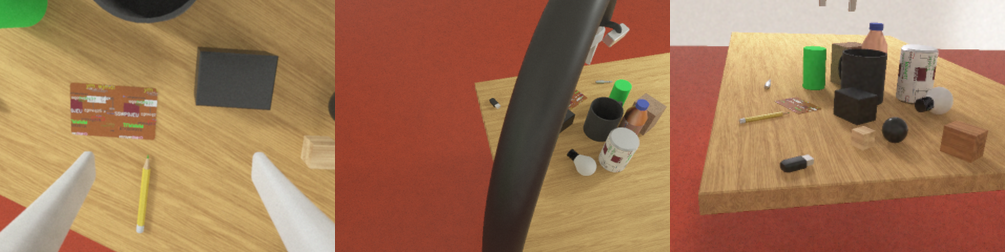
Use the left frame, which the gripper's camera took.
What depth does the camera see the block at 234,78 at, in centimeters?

26.2 centimeters

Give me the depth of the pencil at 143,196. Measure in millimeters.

345 millimeters

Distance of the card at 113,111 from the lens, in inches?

12.7 inches

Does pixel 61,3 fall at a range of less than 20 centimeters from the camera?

No

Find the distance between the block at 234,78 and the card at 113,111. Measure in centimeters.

12.7 centimeters

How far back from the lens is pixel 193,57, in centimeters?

30.4 centimeters

